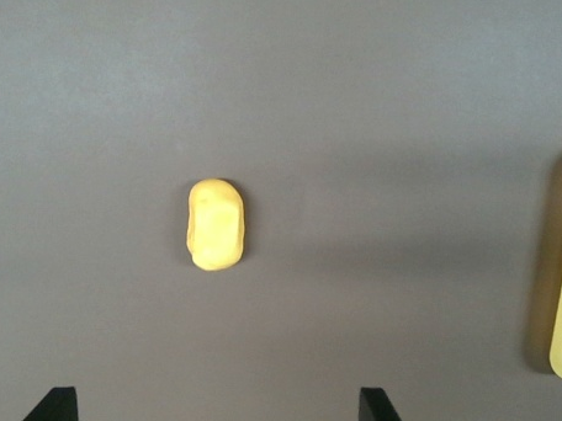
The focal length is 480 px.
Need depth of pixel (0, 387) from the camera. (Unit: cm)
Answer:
50.9
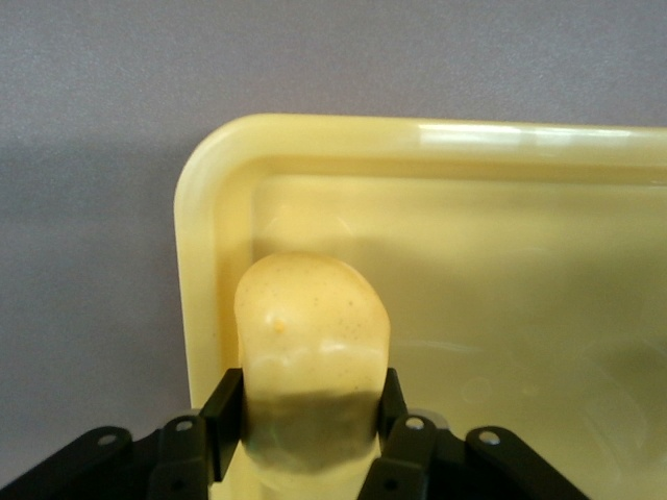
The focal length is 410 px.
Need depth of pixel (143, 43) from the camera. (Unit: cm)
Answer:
15.8
